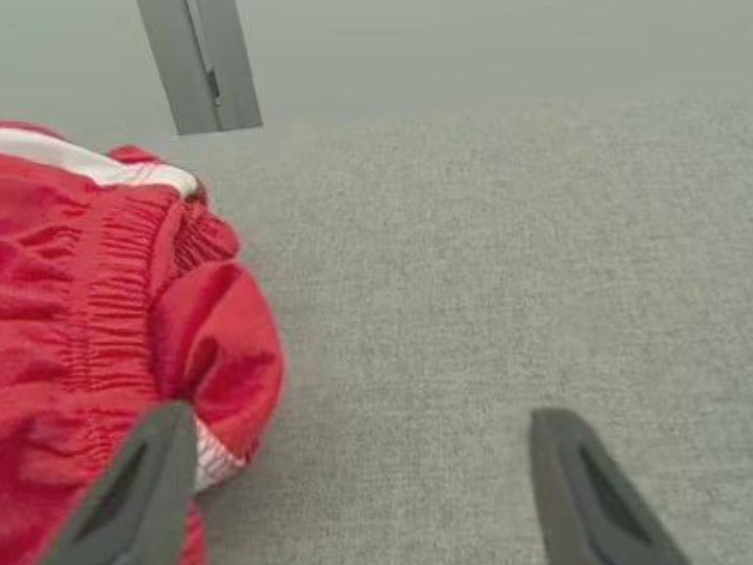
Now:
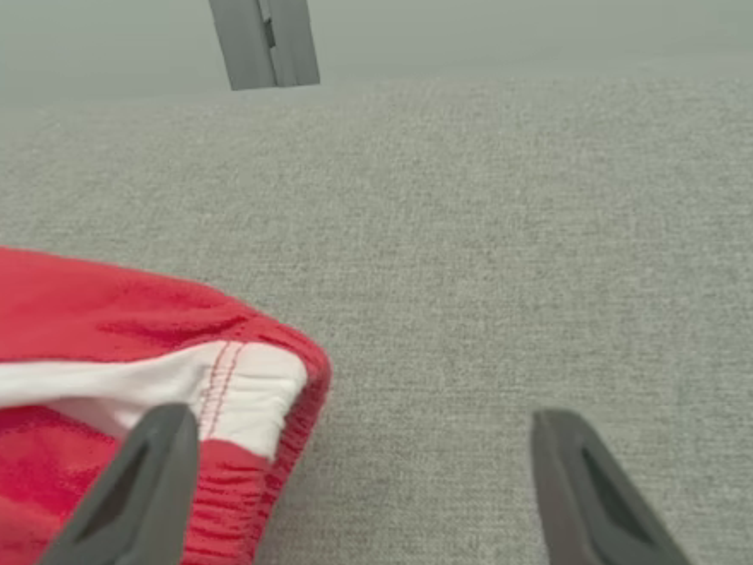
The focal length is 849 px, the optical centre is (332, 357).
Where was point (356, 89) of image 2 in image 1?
[291, 131]
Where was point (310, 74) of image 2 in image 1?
[252, 119]
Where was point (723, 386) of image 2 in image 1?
[599, 366]
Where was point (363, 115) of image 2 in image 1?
[295, 153]
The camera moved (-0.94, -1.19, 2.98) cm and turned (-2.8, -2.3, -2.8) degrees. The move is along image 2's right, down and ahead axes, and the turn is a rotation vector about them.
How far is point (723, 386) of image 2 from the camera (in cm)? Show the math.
Match in image 1: (599, 366)
Lens distortion: small
With the camera's turn undone = (599, 366) rotated by (2.8, 2.3, 2.8) degrees = (637, 338)
Parallax in x = 637 − 723 = -86 px
Pixels from centre = 637 − 332 = 305 px
Depth = (focal length × move right − pixels from centre × move ahead) / parallax = (849 × (-0.94) − 305 × 2.98) / (-86) = (-798.06 − 908.9) / (-86) = -1706.96 / (-86) = 19.8 cm
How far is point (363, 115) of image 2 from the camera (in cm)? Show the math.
Match in image 1: (295, 153)
Lens distortion: small
With the camera's turn undone = (295, 153) rotated by (2.8, 2.3, 2.8) degrees = (340, 108)
Parallax in x = 340 − 363 = -23 px
Pixels from centre = 340 − 332 = 8 px
Depth = (focal length × move right − pixels from centre × move ahead) / parallax = (849 × (-0.94) − 8 × 2.98) / (-23) = (-798.06 − 23.84) / (-23) = -821.9 / (-23) = 35.7 cm
